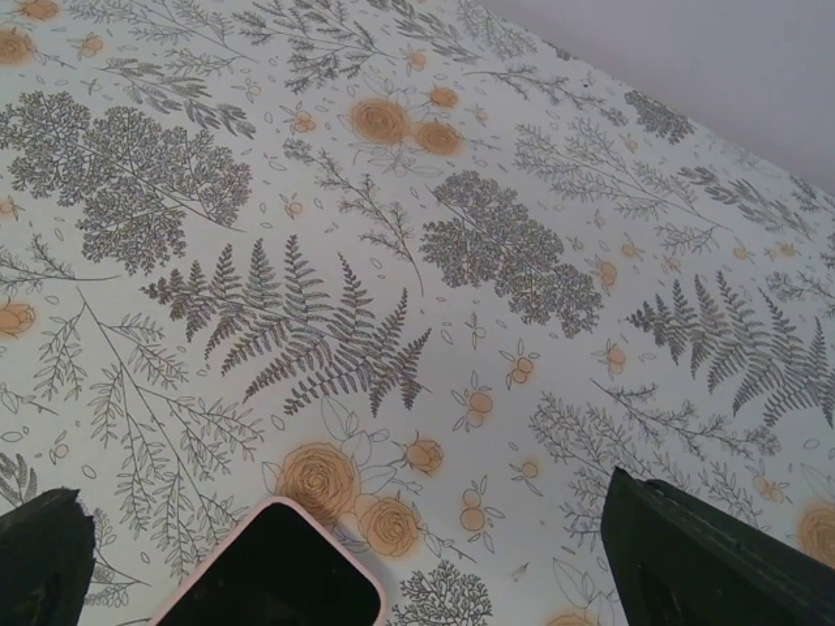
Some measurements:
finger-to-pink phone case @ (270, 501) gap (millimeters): 173
